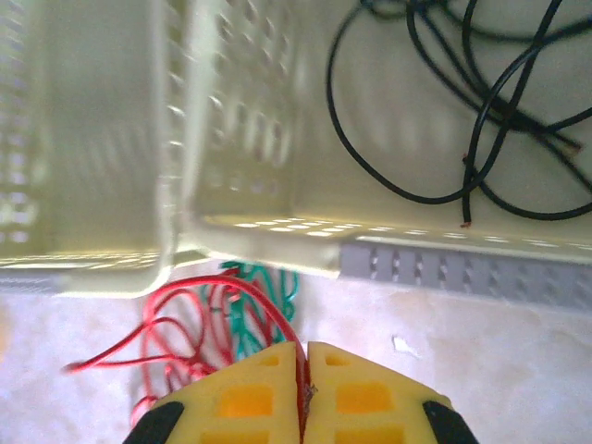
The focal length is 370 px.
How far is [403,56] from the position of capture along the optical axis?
18.0 centimetres

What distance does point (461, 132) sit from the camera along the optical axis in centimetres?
17.0

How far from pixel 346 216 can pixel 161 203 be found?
9.4 cm

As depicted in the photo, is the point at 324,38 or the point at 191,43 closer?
the point at 191,43

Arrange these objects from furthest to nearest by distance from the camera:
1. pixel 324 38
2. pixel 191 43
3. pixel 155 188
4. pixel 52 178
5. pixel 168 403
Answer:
pixel 52 178 → pixel 155 188 → pixel 324 38 → pixel 191 43 → pixel 168 403

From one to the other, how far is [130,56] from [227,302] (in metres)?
0.187

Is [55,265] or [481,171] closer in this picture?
[481,171]

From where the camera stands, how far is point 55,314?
29.0cm

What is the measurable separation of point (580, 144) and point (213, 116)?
0.496 feet

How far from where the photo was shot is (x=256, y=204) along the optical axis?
0.172m

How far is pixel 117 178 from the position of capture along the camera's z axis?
260mm

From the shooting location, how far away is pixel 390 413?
61 mm

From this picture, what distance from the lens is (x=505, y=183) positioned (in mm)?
162

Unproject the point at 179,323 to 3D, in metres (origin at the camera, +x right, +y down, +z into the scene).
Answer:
(-0.076, 0.064, 0.238)

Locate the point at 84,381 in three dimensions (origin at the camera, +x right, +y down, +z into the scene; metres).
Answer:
(-0.162, 0.119, 0.276)

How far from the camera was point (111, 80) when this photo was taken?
0.264 m

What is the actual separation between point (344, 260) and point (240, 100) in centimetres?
8.8
